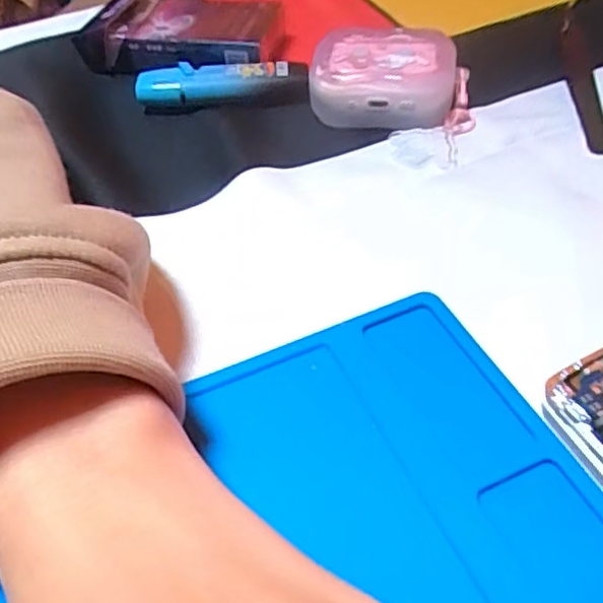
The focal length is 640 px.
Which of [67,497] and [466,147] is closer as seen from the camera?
[67,497]

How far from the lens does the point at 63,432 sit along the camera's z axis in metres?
0.15

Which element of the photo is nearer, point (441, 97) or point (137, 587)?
point (137, 587)

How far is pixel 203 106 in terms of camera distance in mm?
315

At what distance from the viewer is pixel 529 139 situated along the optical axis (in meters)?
0.28

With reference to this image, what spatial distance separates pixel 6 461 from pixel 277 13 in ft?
0.94

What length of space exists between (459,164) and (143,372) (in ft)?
0.57

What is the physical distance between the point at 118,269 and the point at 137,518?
6.7 cm

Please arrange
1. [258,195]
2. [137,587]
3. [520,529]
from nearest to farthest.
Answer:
1. [137,587]
2. [520,529]
3. [258,195]

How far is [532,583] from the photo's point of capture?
0.15m

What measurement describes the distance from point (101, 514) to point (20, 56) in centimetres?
33.9

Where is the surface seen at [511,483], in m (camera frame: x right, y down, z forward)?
(0.056, 0.048, 0.171)

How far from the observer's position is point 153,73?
1.033ft

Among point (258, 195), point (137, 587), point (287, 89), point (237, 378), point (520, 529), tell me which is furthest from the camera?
point (287, 89)

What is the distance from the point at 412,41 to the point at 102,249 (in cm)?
19.5

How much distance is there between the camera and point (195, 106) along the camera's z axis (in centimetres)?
31.6

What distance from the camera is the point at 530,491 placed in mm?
169

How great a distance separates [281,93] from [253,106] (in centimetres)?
1.5

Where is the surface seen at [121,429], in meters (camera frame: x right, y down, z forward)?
(-0.042, 0.030, 0.149)

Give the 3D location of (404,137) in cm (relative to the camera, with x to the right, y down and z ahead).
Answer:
(4.6, -7.3, 28.5)

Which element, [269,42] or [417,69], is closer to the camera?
[417,69]

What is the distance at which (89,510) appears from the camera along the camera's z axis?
135 mm

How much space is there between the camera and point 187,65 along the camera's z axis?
317 millimetres
